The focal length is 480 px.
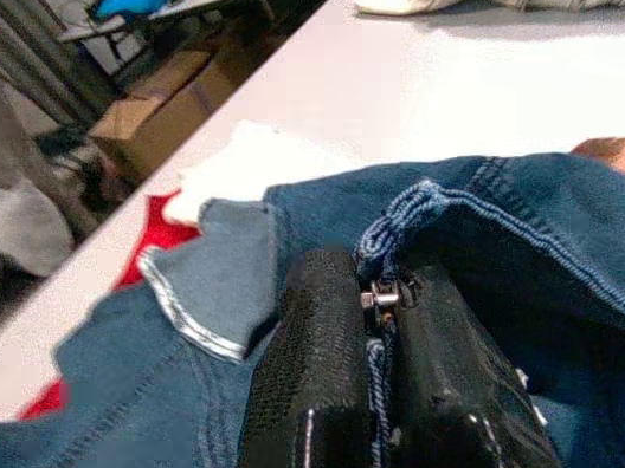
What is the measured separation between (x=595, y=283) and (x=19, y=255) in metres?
1.22

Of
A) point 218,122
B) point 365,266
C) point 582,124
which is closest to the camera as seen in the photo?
point 365,266

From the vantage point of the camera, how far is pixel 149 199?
1.725ft

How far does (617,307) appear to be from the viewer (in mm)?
78

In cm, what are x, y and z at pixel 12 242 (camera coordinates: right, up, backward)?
(-66.7, -2.0, -107.2)

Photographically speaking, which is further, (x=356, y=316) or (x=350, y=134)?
(x=350, y=134)

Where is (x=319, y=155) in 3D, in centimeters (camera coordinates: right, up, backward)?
(0.7, 7.6, -46.0)

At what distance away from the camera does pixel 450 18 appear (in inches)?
21.45

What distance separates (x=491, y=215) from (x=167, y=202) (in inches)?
18.15

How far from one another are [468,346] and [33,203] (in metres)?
1.20

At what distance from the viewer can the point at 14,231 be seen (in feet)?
3.50

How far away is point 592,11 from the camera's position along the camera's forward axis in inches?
17.06

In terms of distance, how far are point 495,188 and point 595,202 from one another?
2.1cm

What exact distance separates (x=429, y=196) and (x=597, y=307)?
36 mm

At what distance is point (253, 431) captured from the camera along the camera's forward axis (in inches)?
2.33

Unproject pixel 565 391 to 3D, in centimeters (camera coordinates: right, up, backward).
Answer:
(5.4, -3.4, -9.9)

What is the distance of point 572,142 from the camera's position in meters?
0.34

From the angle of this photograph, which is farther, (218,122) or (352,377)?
(218,122)

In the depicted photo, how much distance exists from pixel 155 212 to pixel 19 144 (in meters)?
0.77

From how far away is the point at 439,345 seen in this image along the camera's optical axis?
0.06m

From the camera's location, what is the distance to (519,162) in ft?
0.34

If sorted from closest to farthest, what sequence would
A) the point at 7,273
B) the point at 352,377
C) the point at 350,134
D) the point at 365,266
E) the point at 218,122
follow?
the point at 352,377, the point at 365,266, the point at 350,134, the point at 218,122, the point at 7,273
